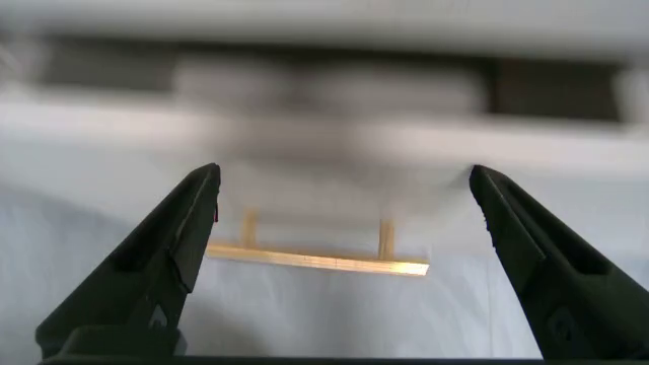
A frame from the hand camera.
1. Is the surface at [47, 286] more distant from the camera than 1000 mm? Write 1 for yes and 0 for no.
0
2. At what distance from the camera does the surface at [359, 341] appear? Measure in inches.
24.2 in
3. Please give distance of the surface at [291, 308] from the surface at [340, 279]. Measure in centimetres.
10.8 cm
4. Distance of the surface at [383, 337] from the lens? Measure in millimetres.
615 mm
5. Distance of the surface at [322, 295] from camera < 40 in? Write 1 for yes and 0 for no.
1
